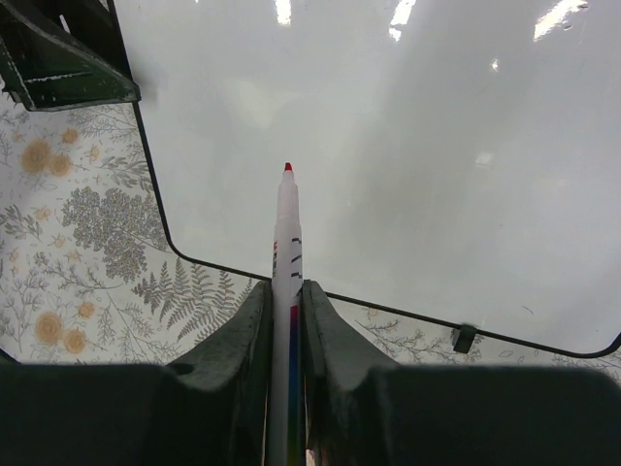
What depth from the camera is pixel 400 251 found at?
357mm

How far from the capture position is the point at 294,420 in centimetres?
10.1

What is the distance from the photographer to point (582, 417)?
0.032 m

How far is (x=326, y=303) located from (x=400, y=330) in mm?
321

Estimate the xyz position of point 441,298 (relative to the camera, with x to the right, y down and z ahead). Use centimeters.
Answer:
(11.4, 5.7, 37.1)

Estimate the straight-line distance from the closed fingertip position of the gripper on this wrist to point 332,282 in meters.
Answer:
0.261

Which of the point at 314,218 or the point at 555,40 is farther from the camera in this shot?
the point at 314,218

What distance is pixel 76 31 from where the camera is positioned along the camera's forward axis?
32.2cm

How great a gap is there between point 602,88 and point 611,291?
0.157 meters

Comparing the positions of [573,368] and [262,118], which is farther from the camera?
[262,118]

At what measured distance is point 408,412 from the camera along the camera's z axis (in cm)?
3.2

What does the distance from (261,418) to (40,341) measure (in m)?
0.512

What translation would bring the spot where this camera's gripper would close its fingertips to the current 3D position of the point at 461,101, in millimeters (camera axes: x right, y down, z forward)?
(103, -102, 119)

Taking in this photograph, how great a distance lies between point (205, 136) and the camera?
13.57 inches

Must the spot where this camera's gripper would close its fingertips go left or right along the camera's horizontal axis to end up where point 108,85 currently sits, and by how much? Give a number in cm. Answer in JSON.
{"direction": "left", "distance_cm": 14.2}

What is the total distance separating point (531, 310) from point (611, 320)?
0.182 feet

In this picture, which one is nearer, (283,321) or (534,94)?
(283,321)

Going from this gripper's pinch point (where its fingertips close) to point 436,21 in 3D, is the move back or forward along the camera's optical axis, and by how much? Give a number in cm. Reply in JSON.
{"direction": "forward", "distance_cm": 9.4}

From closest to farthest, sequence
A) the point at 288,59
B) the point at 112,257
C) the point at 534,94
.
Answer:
the point at 534,94 → the point at 288,59 → the point at 112,257

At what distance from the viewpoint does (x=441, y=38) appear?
0.814 feet

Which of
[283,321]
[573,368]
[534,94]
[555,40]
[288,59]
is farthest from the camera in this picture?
[288,59]

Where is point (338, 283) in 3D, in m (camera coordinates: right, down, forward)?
(0.026, 0.049, 0.405)

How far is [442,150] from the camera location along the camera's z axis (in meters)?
0.292

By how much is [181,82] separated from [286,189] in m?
0.205

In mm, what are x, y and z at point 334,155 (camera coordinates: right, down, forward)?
(18, -58, 321)

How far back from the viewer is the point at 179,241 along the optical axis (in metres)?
0.435

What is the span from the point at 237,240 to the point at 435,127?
213 millimetres
